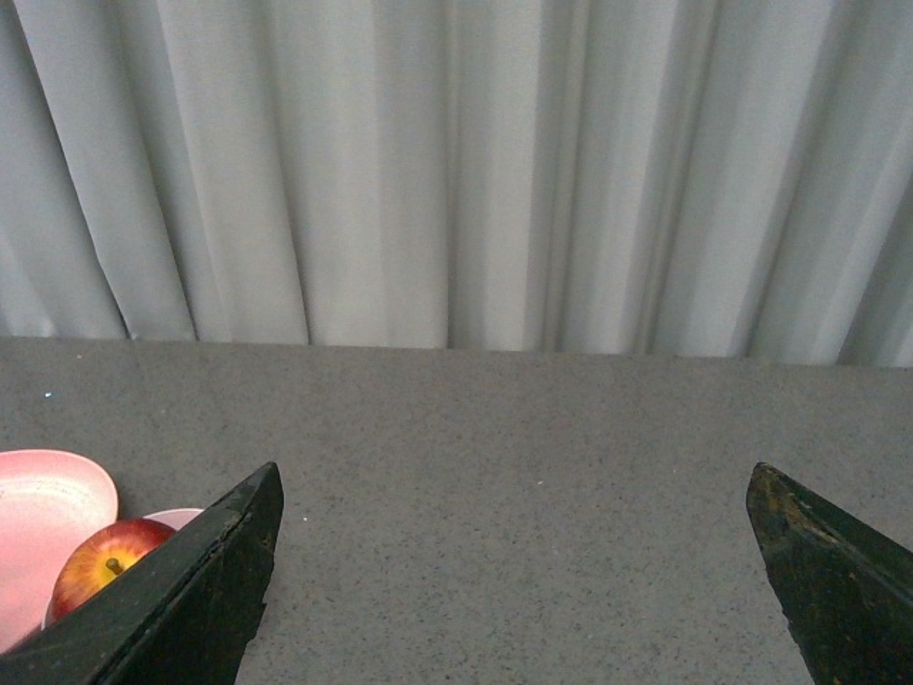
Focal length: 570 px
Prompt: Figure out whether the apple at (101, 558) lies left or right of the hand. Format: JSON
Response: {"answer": "left"}

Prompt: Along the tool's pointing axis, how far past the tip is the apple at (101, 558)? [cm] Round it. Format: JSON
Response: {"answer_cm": 14}

